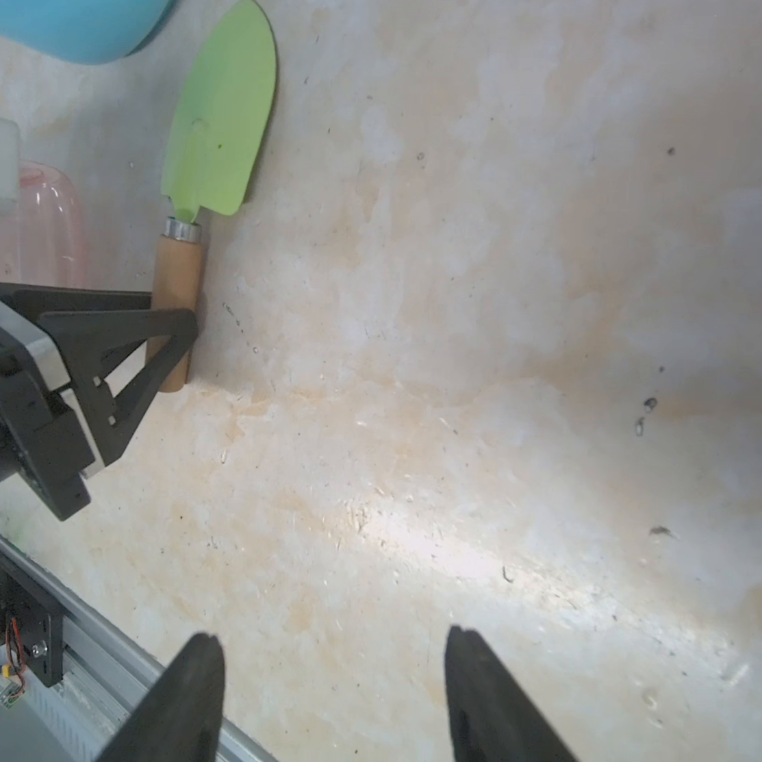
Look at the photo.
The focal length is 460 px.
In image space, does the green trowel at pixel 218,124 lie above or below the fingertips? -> above
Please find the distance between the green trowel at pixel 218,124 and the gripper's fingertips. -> 21.7 centimeters
